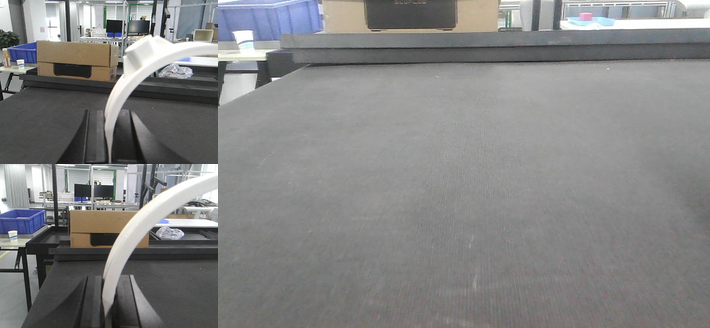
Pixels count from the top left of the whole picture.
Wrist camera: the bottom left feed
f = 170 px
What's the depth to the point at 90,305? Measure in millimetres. 78
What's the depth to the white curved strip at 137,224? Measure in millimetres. 80
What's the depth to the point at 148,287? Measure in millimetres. 726
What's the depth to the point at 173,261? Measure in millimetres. 999
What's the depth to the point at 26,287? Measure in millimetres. 1402
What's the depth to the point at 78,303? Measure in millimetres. 78
